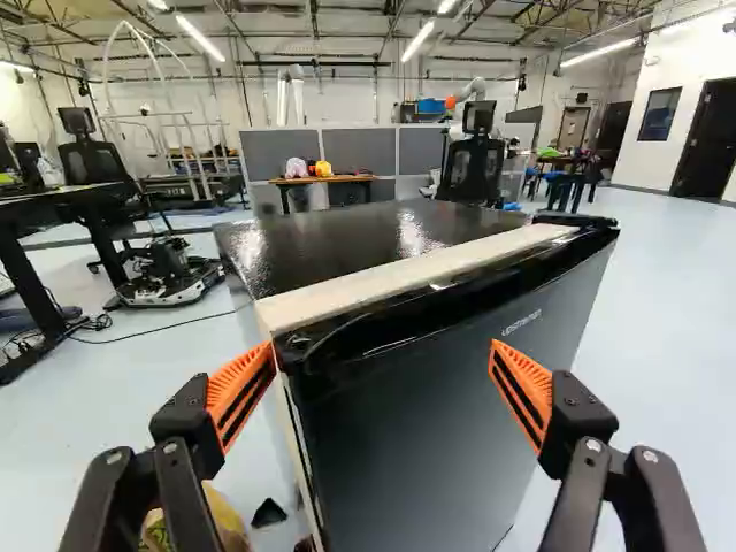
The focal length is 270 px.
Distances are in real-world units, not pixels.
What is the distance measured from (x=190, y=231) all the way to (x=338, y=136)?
240.7cm

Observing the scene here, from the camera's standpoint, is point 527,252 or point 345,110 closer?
point 527,252

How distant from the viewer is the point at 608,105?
6.322 m

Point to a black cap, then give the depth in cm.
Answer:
(598, 222), 36.2 cm

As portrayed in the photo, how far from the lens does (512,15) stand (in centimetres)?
573.5

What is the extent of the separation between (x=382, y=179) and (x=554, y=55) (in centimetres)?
646.5

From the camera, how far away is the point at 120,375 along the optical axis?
123.7cm

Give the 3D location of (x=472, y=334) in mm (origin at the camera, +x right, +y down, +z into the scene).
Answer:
(76, 39, 225)

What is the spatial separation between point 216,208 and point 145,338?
400.7 centimetres

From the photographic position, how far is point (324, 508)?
7.91 inches

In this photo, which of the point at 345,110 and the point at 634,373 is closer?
the point at 634,373

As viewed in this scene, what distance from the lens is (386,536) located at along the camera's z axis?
10.75 inches

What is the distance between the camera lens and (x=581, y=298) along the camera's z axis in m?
0.354

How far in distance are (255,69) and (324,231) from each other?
6.456m

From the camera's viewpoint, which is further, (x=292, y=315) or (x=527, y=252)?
(x=527, y=252)

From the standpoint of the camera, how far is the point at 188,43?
15.776 feet

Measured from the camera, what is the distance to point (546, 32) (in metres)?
5.981

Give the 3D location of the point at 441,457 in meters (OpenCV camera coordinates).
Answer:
(0.062, 0.173, 0.276)
